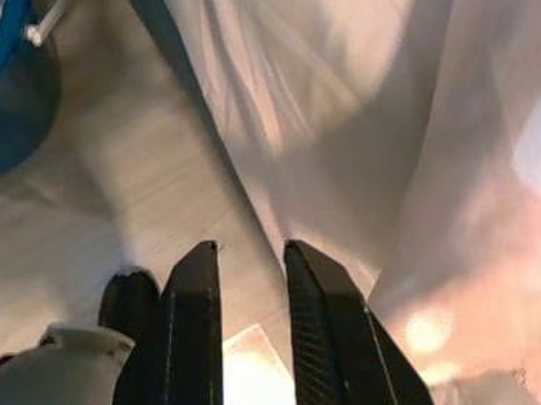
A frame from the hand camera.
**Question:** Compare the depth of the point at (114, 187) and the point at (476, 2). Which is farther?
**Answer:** The point at (114, 187).

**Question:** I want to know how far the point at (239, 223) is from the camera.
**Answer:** 67.4 cm.

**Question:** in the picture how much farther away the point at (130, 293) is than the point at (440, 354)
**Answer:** 46.8 cm.

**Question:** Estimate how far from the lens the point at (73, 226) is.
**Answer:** 64.1 cm.

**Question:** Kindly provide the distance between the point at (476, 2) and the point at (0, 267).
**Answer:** 59.3 cm.

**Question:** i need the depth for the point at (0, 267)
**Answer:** 62.2 cm.

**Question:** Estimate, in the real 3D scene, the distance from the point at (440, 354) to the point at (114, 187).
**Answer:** 56.2 cm.

